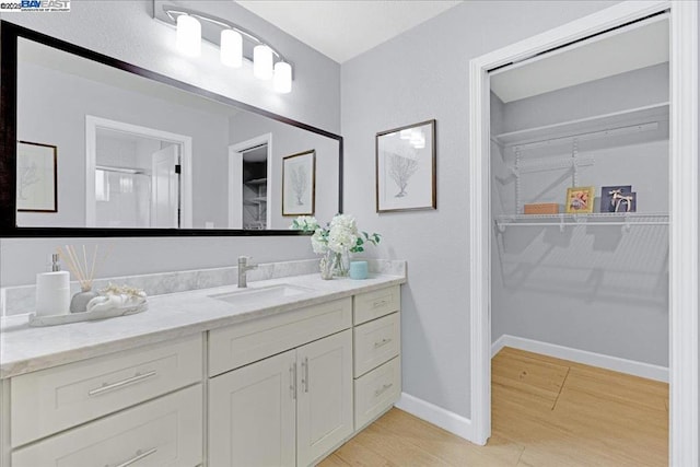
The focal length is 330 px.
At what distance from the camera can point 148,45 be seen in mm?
1517

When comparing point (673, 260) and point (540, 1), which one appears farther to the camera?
point (540, 1)

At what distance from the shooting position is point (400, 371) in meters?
2.15

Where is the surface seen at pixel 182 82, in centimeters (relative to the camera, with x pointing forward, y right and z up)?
(163, -83, 75)

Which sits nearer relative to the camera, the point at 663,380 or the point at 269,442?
the point at 269,442

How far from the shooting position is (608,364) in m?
2.69

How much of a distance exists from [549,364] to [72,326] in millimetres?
3228

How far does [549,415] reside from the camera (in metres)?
2.06

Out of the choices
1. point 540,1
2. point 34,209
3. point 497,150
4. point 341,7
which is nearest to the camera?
point 34,209

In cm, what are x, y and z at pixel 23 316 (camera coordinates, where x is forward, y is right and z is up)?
(117, -116, -30)

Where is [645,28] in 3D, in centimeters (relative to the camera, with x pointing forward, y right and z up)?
(203, 182, 126)

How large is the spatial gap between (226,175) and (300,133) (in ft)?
2.03

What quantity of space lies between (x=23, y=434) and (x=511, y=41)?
7.83 feet

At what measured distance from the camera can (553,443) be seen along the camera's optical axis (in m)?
1.79

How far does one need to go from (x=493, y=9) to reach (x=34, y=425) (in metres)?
2.48

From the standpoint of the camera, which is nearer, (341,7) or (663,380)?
(341,7)

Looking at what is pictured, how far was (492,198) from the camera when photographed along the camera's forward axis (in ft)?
9.59

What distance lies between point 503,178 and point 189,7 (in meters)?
2.74

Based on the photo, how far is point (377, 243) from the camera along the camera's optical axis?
2.27m

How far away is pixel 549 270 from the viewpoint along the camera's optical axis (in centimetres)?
297

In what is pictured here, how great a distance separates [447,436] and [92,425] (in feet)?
5.57

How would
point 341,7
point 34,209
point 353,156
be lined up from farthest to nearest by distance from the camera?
1. point 353,156
2. point 341,7
3. point 34,209

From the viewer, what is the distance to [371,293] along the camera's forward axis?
6.22ft
